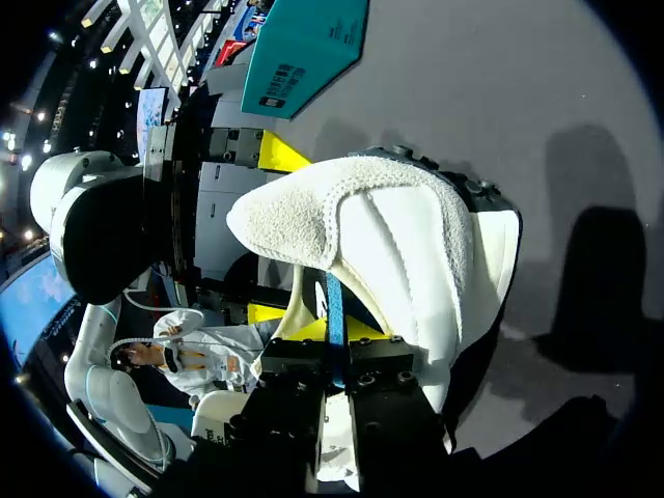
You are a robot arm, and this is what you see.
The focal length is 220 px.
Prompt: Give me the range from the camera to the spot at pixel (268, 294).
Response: around 0.148 metres

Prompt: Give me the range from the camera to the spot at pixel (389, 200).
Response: around 0.075 metres

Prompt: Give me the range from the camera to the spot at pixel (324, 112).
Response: around 0.326 metres

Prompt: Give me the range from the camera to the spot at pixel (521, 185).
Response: around 0.084 metres

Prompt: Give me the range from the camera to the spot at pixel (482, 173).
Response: around 0.107 metres

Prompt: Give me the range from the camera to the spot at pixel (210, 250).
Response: around 2.200 metres

